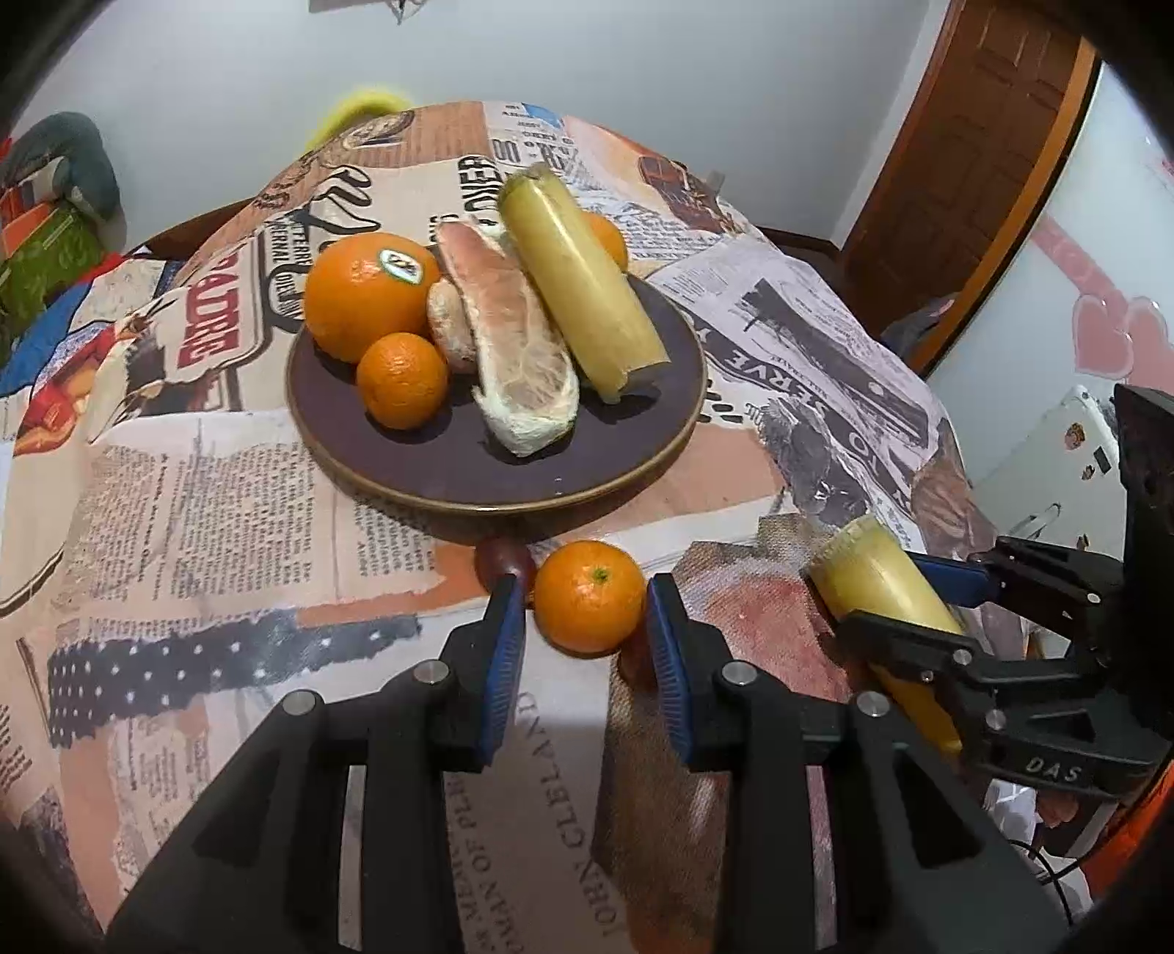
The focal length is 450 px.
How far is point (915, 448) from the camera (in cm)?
25.0
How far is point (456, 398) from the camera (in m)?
0.186
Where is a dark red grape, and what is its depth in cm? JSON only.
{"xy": [505, 560], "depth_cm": 13.9}
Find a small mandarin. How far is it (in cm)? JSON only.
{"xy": [589, 596], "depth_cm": 12.0}
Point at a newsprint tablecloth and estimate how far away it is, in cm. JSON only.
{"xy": [221, 500], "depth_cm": 13.2}
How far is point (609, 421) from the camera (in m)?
0.187
